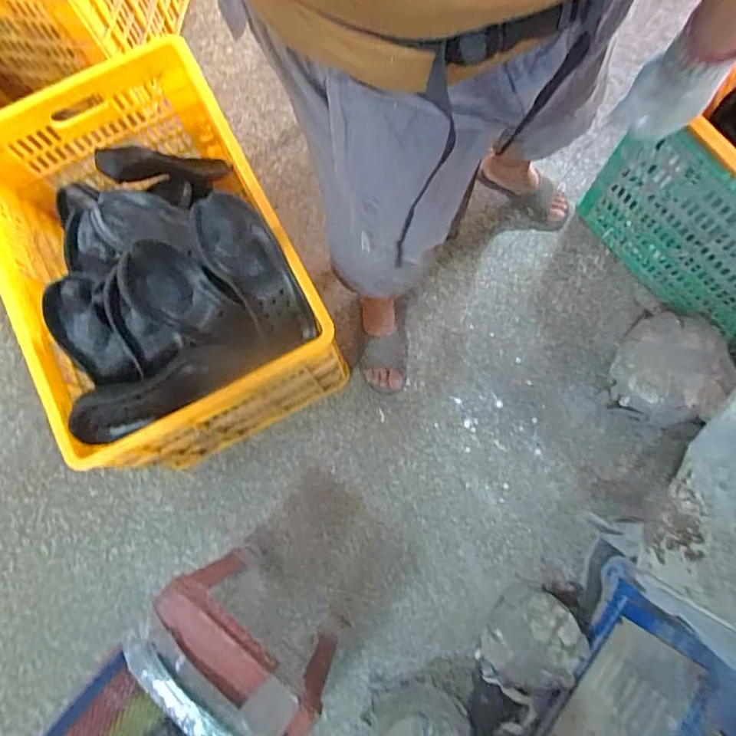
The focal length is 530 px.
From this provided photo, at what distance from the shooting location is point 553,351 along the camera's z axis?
127.5 centimetres

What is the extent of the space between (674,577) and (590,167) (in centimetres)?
100.3

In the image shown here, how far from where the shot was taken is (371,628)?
1.178m

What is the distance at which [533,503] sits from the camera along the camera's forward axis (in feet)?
4.031

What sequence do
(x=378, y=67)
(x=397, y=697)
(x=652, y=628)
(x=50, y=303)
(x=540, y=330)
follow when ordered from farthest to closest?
(x=540, y=330), (x=397, y=697), (x=652, y=628), (x=50, y=303), (x=378, y=67)

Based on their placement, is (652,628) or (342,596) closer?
(652,628)

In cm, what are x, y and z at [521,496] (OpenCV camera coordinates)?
(35.4, 29.6, 122.8)

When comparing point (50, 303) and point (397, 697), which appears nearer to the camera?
point (50, 303)

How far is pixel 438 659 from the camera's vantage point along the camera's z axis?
1.159 m

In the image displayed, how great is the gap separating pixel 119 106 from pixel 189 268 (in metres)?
0.493

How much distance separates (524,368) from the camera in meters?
1.271

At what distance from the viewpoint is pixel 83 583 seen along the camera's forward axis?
1209mm

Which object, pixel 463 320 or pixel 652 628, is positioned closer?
pixel 652 628

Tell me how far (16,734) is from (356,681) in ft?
2.408

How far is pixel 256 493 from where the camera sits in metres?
1.233

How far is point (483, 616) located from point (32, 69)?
1.679 m

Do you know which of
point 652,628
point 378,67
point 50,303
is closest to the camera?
point 378,67

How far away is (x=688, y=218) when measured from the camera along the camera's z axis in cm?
104.6

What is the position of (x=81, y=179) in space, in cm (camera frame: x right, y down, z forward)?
(-62.6, -41.1, 116.6)

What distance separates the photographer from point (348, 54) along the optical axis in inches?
16.67

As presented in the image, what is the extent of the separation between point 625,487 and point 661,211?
0.610 m

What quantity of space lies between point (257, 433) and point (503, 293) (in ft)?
2.233

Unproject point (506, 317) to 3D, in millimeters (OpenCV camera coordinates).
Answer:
(334, -121, 1288)
